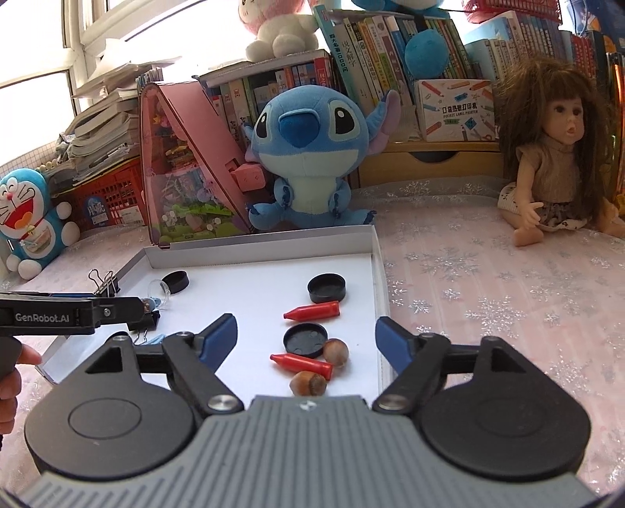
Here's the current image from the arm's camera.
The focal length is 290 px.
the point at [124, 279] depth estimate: 31cm
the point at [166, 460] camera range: 4cm
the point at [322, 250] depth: 32cm
